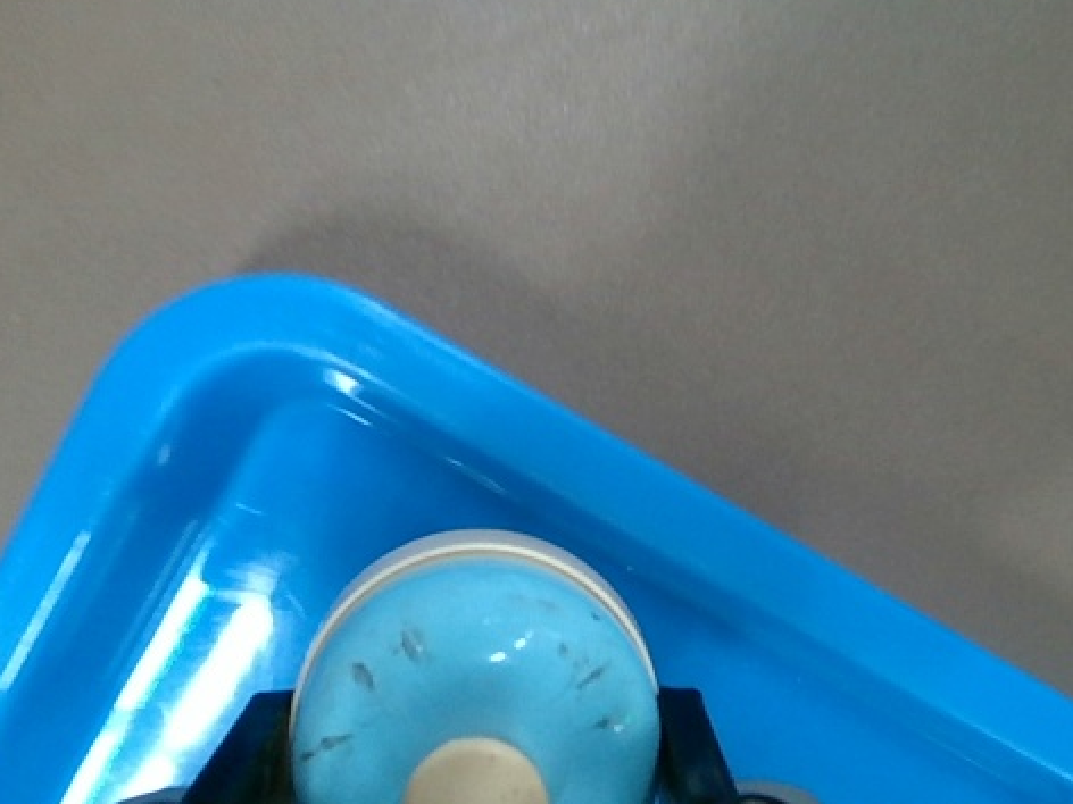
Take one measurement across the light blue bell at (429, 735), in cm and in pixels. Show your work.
Actual span ~ 5.5 cm
Edges: (289, 735), (658, 735)
Span in pixels = 658 - 289 = 369 px
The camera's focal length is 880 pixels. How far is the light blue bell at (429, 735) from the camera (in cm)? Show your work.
Distance = focal length * actual span / span in pixels = 880 * 5.5 / 369 = 13.1 cm
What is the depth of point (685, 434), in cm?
18.8
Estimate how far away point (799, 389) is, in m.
0.187
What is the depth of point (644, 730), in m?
0.131
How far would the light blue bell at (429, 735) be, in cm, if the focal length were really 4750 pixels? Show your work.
Distance = focal length * actual span / span in pixels = 4750 * 5.5 / 369 = 70.8 cm
